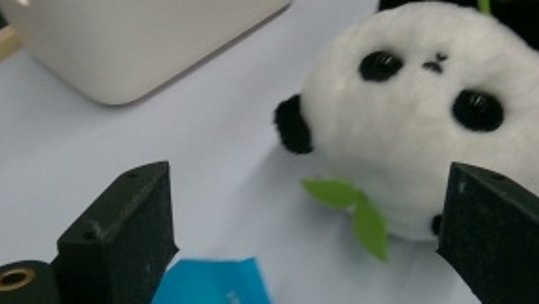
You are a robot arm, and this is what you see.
Give me the width of the green leaf at x=371, y=230, please. A rough figure will do.
16 millimeters
From where the camera stands, is the plush at x=448, y=82 or the green leaf at x=371, y=230 closer?
Options: the plush | the green leaf
the plush
